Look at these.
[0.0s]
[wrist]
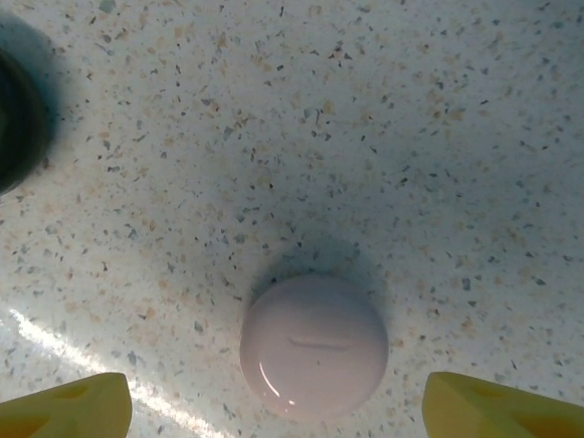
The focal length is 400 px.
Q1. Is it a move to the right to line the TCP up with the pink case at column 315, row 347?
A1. yep

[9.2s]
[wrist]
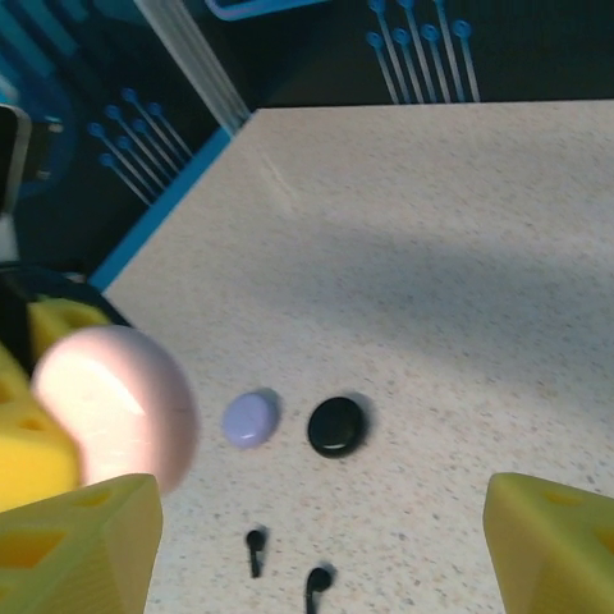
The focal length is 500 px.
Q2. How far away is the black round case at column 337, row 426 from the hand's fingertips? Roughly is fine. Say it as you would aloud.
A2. thirty centimetres

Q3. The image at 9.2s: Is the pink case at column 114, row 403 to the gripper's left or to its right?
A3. left

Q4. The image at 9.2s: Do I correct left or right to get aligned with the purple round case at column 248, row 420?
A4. left

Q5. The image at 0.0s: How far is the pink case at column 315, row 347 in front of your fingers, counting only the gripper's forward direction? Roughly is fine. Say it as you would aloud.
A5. three centimetres

